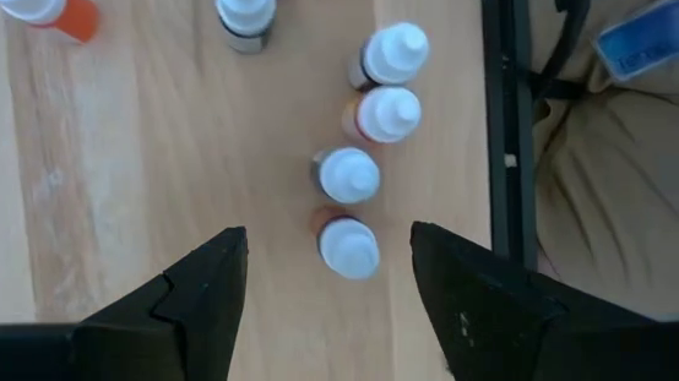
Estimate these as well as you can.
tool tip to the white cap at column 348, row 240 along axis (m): 0.007
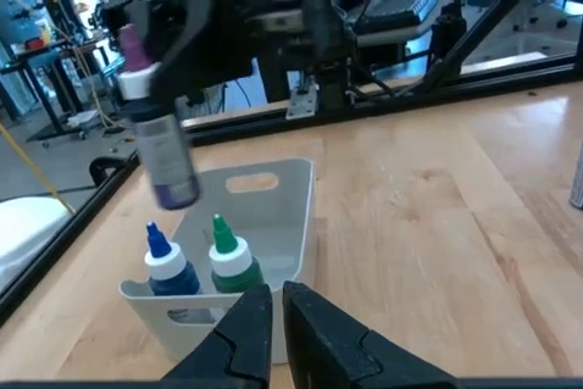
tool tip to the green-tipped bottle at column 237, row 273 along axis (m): 0.141
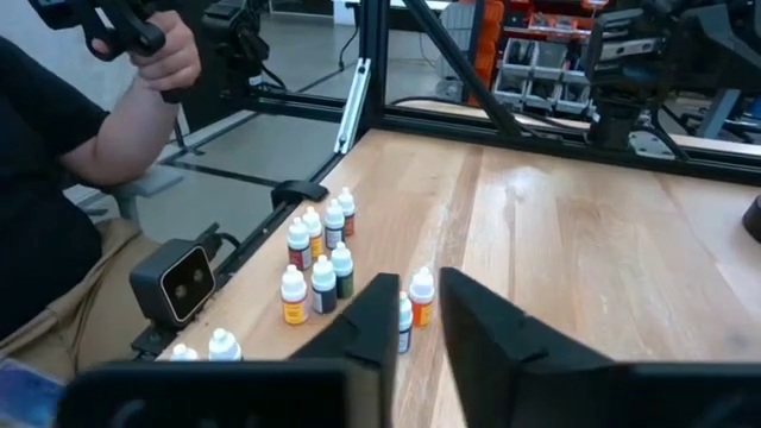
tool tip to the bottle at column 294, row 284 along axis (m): 0.140
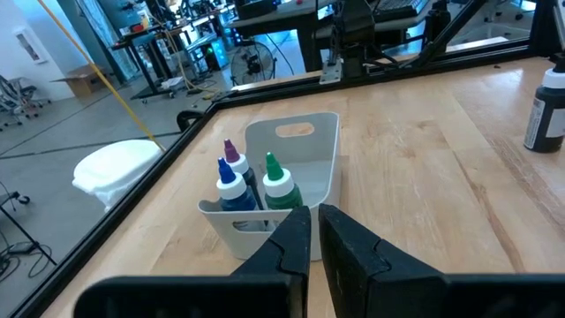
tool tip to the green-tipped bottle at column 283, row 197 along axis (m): 0.142
